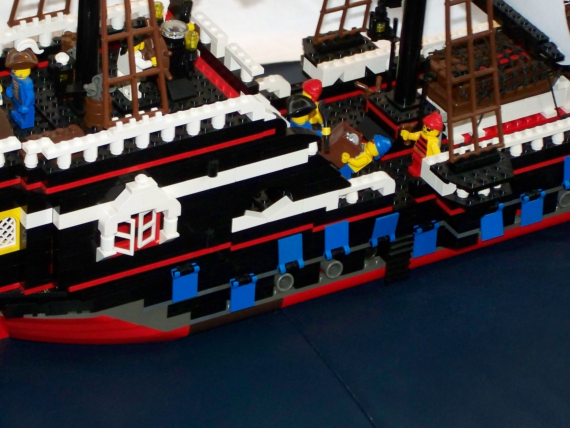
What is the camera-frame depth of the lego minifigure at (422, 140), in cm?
149.4
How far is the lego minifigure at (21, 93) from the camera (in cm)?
137.4
